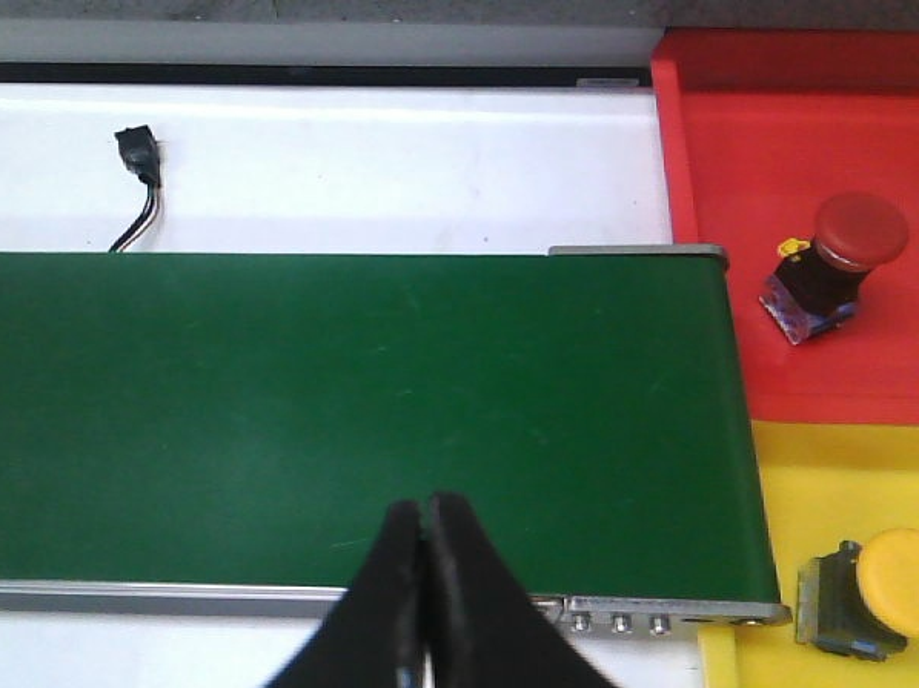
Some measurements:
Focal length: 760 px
fingertip proximity the yellow button located at <890, 556> or the red button located at <862, 229> = yellow button
gripper advance to level with the red tray located at <781, 122> (cm) = 38.0
approach-axis distance from the gripper tips to the yellow tray located at <838, 482> (cm) = 21.5
in-plane offset from the gripper's centerline to the red tray located at <781, 122> (cm; count right and down as positive) = (+20.9, -3.9)
lateral correction for the yellow tray located at <838, 482> = right
